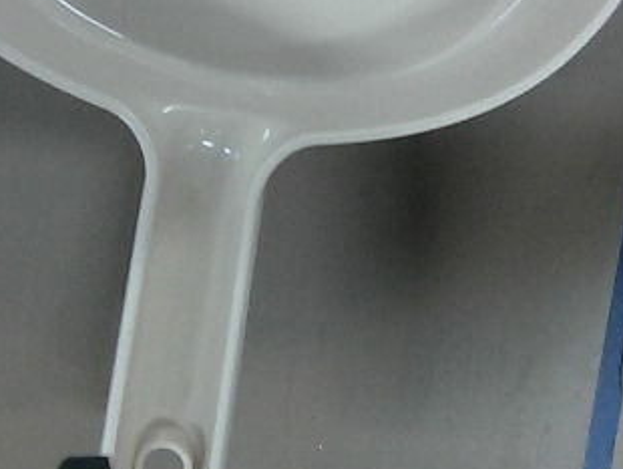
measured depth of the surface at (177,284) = 9.4 inches.
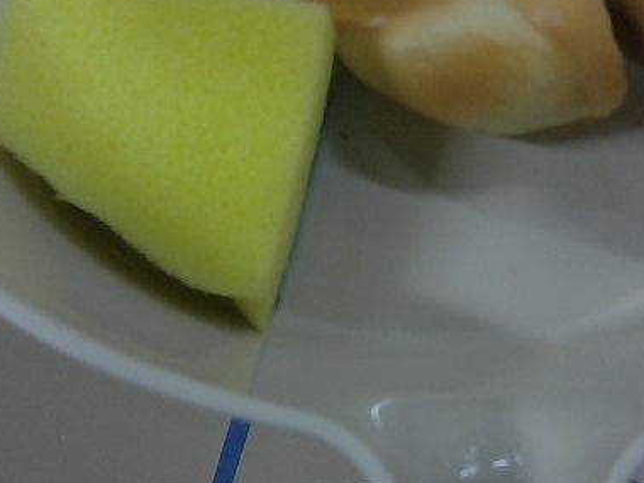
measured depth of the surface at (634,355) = 5.8 inches.
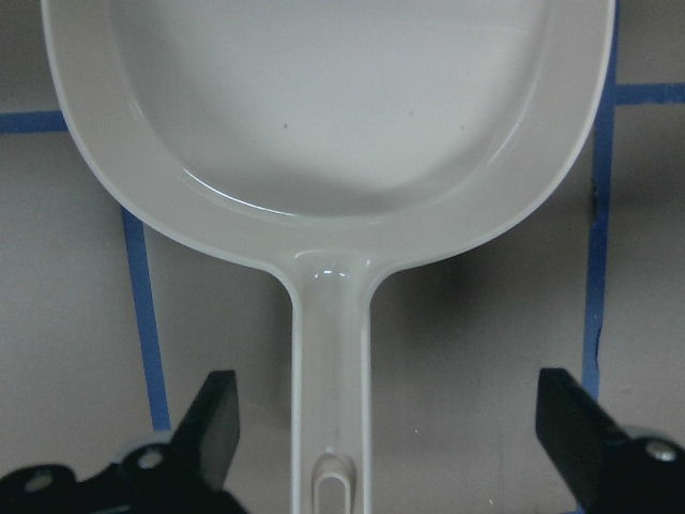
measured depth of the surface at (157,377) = 10.5 inches.
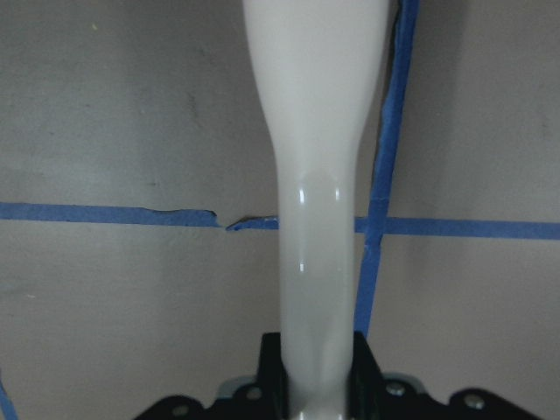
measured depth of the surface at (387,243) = 8.6 inches.
